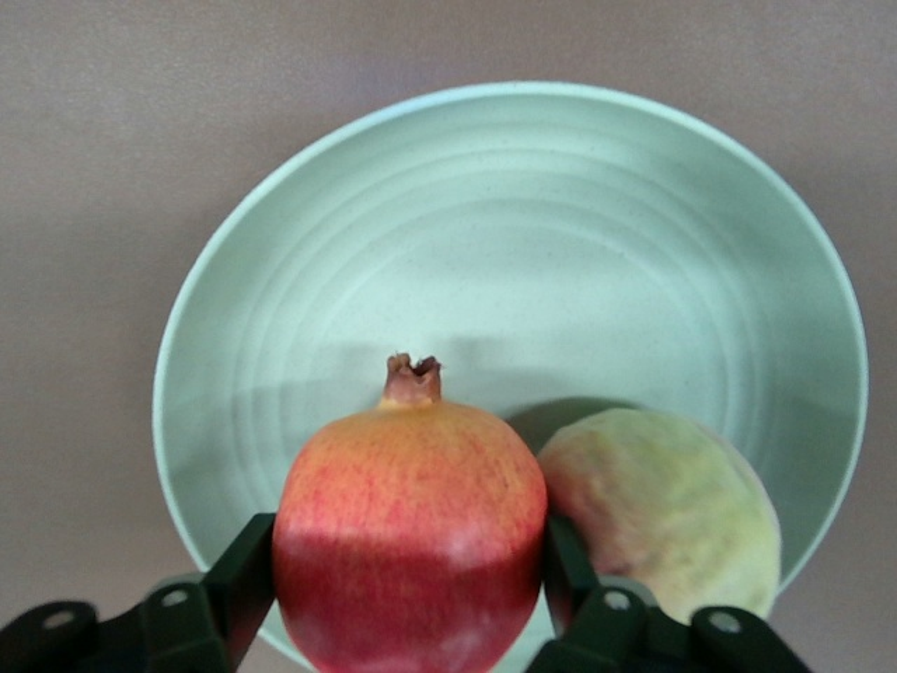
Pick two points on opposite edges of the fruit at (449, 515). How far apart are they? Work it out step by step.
Physical size ~ 6.8 cm
Edges: (279, 510), (544, 519)
Size in pixels = sqrt((544 - 279)**2 + (519 - 510)**2) = 265 px
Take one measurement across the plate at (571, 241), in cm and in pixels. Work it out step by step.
Physical size ~ 20.5 cm
Edges: (170, 320), (863, 340)
Size in pixels = sqrt((863 - 170)**2 + (340 - 320)**2) = 693 px
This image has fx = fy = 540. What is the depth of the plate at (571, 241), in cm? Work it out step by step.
Distance = focal length * physical size / size in pixels = 540 * 20.5 / 693 = 16.0 cm
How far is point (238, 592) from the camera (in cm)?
12.4
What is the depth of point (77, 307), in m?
0.18
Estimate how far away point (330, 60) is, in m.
0.16
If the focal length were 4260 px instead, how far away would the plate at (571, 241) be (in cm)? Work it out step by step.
Distance = focal length * physical size / size in pixels = 4260 * 20.5 / 693 = 126.0 cm
